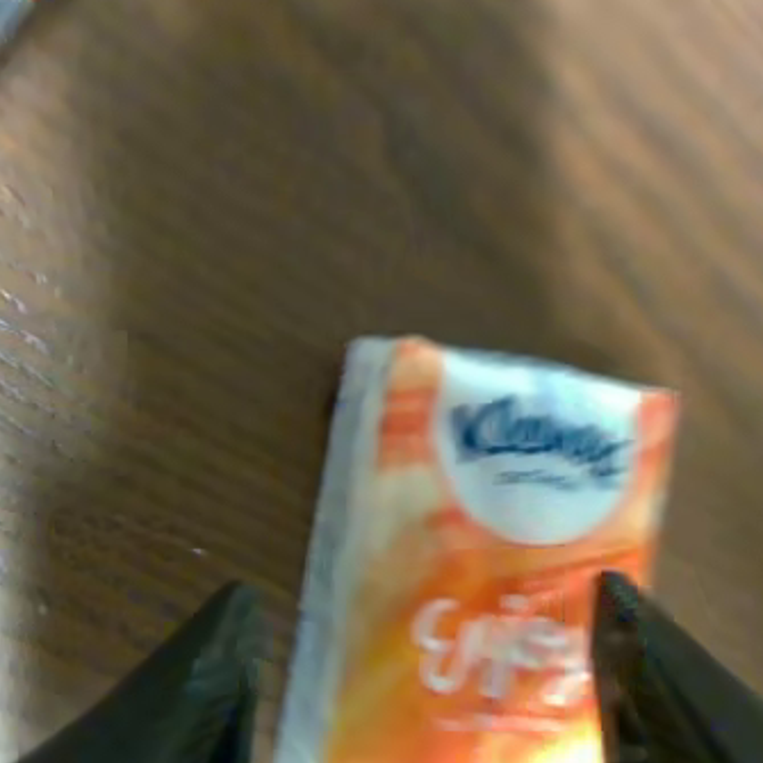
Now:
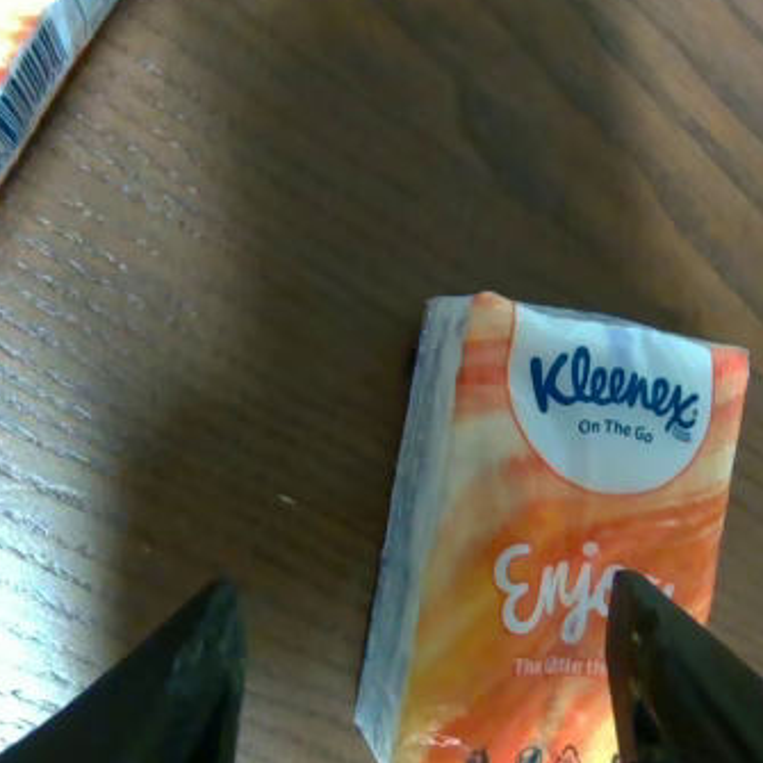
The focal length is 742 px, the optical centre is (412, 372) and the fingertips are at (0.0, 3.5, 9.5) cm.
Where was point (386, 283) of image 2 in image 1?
[305, 320]
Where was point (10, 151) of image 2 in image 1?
out of view
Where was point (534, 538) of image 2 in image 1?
[455, 592]
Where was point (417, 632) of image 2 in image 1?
[338, 692]
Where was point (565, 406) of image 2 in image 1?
[491, 456]
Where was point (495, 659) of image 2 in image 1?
[416, 718]
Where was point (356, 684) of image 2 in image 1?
[274, 745]
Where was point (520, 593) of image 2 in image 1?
[441, 650]
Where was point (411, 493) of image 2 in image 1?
[331, 543]
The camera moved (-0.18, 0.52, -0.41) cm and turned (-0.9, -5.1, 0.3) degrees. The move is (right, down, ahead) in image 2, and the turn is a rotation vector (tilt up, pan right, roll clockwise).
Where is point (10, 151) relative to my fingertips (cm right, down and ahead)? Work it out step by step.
In image 1: out of view, so can't triangulate
Depth: about 9.8 cm
Right of the camera = (x - centre x) * depth / focal length = (10 - 412) * 9.8 / 742 = -5.3 cm
Down from the camera = (y - centre y) * depth / focal length = (151 - 372) * 9.8 / 742 = -2.9 cm
From the fingertips = (right, down, depth) - fingertips = (-5.3, -2.9, 9.8) - (0.0, 3.5, 9.5) = (-5.3, -6.4, 0.3) cm
Would closing now pinch that exact spot? no
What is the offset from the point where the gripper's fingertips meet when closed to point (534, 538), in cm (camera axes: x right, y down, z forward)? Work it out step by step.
In image 1: (455, 592)
Lens distortion: small
Corrected for the turn = (455, 592) rotated by (0.9, 5.1, -0.3) degrees = (523, 581)
Parallax in y = 581 - 538 = 43 px
Pixels from centre = 581 - 372 = 209 px
Depth = (focal length * move down - pixels from centre * move ahead) / parallax = (742 * 0.52 - 209 * (-0.41)) / 43 = (385.84 - (-85.69)) / 43 = 471.53 / 43 = 11.0 cm
Right of the camera = (x - centre x) * depth / focal length = (534 - 412) * 11.0 / 742 = 1.8 cm
Down from the camera = (y - centre y) * depth / focal length = (538 - 372) * 11.0 / 742 = 2.5 cm
From the fingertips = (right, down, depth) - fingertips = (1.8, 2.5, 11.0) - (0.0, 3.5, 9.5) = (1.8, -1.0, 1.5) cm
Would closing now pinch that exact spot? no
